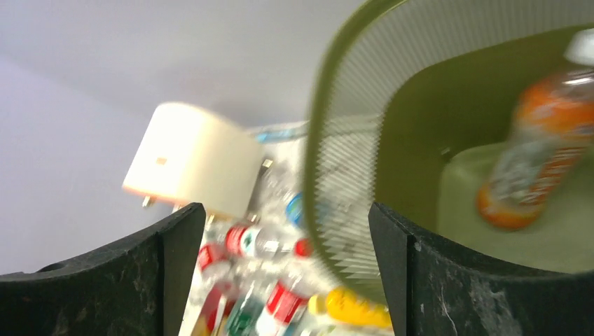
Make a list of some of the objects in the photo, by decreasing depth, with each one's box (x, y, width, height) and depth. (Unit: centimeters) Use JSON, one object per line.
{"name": "clear plastic bottle", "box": [260, 161, 43, 66], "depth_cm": 65.9}
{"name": "clear plastic bottle", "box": [198, 243, 37, 51], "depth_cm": 63.5}
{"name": "clear plastic bottle", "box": [226, 272, 49, 64], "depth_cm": 61.6}
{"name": "clear plastic bottle", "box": [212, 223, 98, 37], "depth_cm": 56.7}
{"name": "clear plastic bottle", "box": [255, 262, 62, 74], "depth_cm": 48.8}
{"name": "yellow bottle", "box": [308, 287, 84, 41], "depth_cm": 43.7}
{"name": "green mesh basket", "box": [304, 0, 290, 302], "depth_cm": 31.6}

